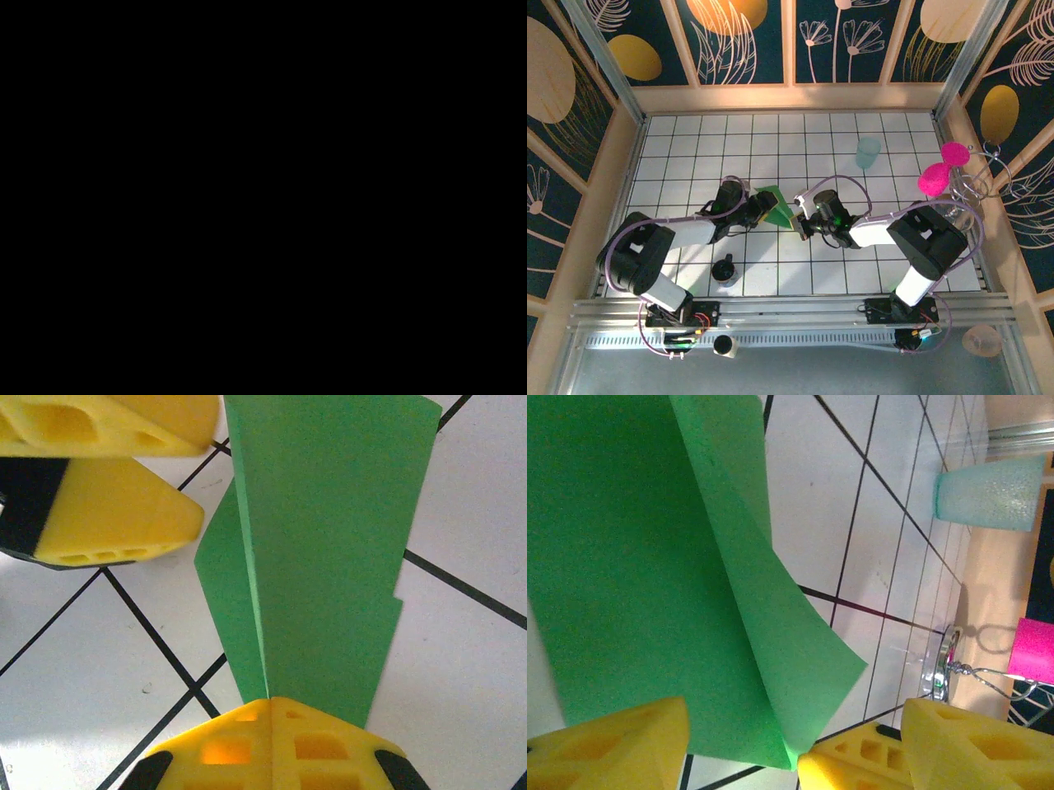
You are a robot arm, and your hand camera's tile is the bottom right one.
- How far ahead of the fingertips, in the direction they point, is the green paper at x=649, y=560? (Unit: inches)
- 1.3 in
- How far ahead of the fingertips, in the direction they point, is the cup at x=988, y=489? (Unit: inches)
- 11.0 in
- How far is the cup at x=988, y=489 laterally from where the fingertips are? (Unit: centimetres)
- right: 20.3 cm
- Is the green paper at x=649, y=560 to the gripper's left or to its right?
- left
